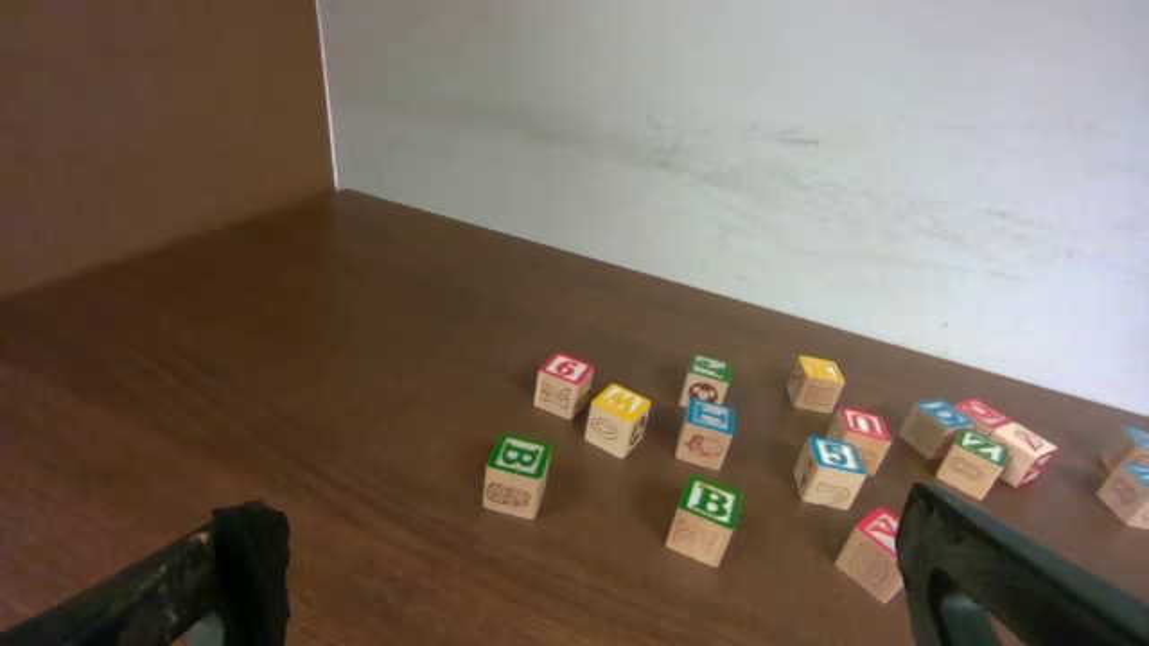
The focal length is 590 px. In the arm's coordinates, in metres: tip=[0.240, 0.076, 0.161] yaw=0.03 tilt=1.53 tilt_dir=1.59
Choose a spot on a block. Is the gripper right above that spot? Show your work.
Block: at (708, 512)
Where the gripper would land: below the picture
Error right in the picture ≈ 0.092 m
Error up in the picture ≈ 0.150 m
Picture right, in the arm's axes = (cos(yaw), sin(yaw)) = (cos(0.03), sin(0.03)) = (1.000, 0.030)
Picture up, in the arm's axes = (-sin(yaw), cos(yaw)) = (-0.030, 1.000)
Move = error right × picture right + error up × picture up = 0.092 × (1.000, 0.030) + 0.150 × (-0.030, 1.000) = (0.087, 0.153) m
Goal = tip + move = (0.240, 0.076) + (0.087, 0.153) = (0.327, 0.229) m
Length of the move = √(0.087² + 0.153²) = 0.176 m
Lined up (within 0.02 m)? 0.176 ≥ 0.02, so no
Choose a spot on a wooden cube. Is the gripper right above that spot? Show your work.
Wooden cube: at (832, 467)
Where the gripper would land: below the picture
Error right in the picture ≈ 0.178 m
Error up in the picture ≈ 0.199 m
Picture right, in the arm's axes = (cos(yaw), sin(yaw)) = (cos(0.03), sin(0.03)) = (1.000, 0.030)
Picture up, in the arm's axes = (-sin(yaw), cos(yaw)) = (-0.030, 1.000)
Move = error right × picture right + error up × picture up = 0.178 × (1.000, 0.030) + 0.199 × (-0.030, 1.000) = (0.172, 0.204) m
Goal = tip + move = (0.240, 0.076) + (0.172, 0.204) = (0.412, 0.280) m
Length of the move = √(0.172² + 0.204²) = 0.267 m
Lined up (within 0.02 m)? 0.267 ≥ 0.02, so no
